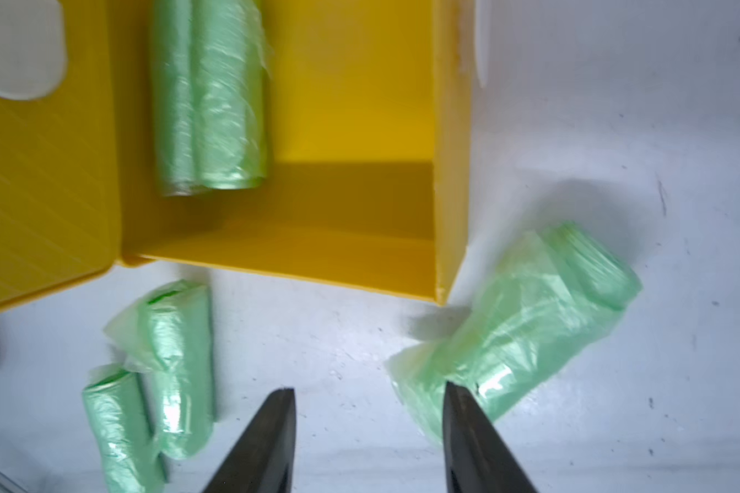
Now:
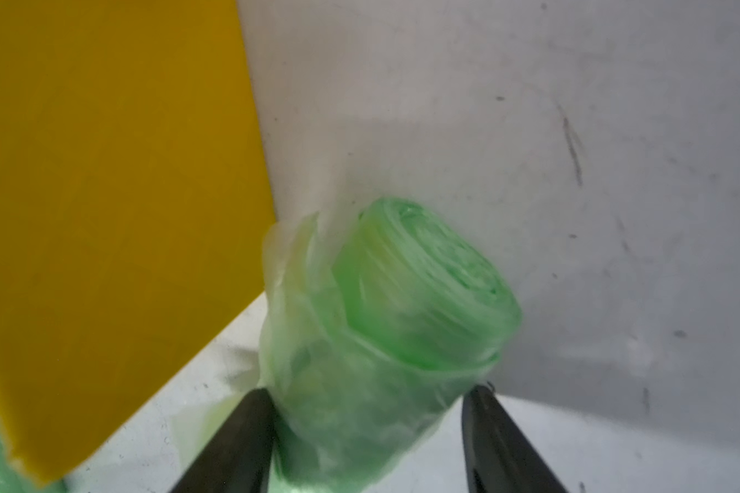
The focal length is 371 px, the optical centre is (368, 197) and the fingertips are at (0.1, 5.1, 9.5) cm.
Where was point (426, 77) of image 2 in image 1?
[582, 151]
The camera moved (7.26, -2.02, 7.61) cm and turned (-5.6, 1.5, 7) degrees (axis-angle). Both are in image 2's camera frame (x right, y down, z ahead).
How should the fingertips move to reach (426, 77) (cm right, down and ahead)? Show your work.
Same point in image 1: (582, 151)
Lens distortion: small
Without the rotation = (582, 151) rotated by (5.6, -1.5, -7) degrees = (564, 89)
Disparity in x = 564 - 426 = 138 px
Pixels from centre = 564 - 368 = 196 px
Depth = (focal length * move right - pixels from centre * move ahead) / disparity = (371 * 7.26 - 196 * 7.61) / 138 = (2693.46 - 1491.56) / 138 = 1201.9 / 138 = 8.7 cm
Right of the camera: about 1.4 cm
Down from the camera: about -2.6 cm
From the fingertips = (right, down, depth) - fingertips = (1.4, -2.6, 8.7) - (0.1, 5.1, 9.5) = (1.3, -7.7, -0.8) cm
Between the fingers? no
